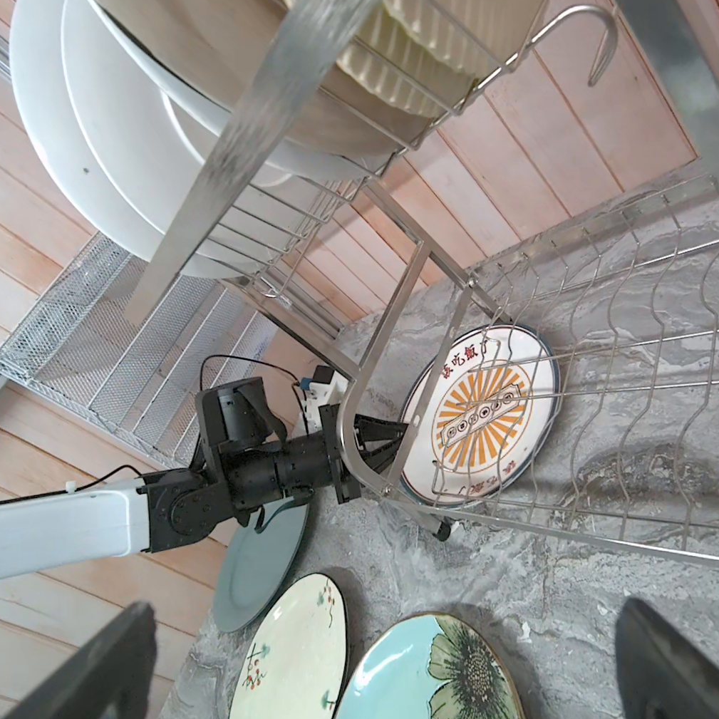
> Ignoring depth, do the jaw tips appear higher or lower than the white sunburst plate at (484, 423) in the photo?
lower
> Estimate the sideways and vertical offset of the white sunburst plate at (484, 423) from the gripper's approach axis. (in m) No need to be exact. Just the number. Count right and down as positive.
[+0.10, +0.20]
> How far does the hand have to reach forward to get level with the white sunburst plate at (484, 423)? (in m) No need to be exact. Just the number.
0.36
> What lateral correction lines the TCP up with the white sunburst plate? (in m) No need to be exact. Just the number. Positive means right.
+0.10
